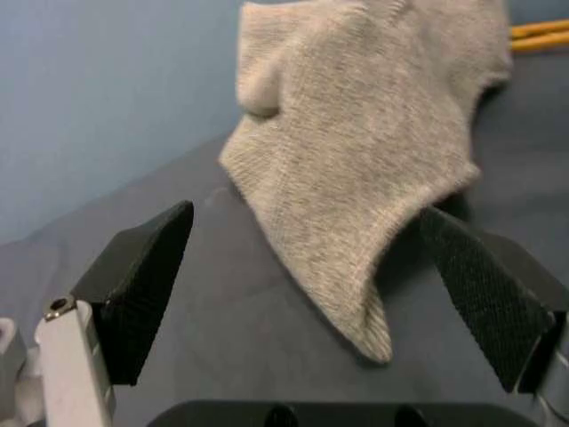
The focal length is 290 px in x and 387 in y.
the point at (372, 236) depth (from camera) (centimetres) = 19.3
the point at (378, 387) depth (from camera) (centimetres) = 17.4
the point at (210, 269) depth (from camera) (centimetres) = 27.2
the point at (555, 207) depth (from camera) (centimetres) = 21.6
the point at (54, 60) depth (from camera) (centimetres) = 50.1
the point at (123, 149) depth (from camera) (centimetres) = 58.2
